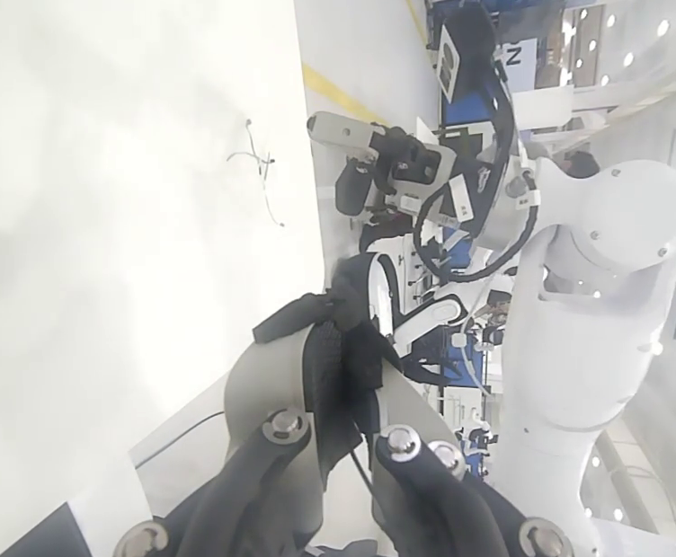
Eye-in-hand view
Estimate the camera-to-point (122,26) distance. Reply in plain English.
Roughly 32.7 centimeters.
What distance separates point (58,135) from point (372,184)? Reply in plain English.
They're about 21.4 centimeters apart.
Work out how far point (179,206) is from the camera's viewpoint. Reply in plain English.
I'd estimate 36.8 centimeters.
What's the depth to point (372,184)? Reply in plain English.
The depth is 34.3 centimeters.
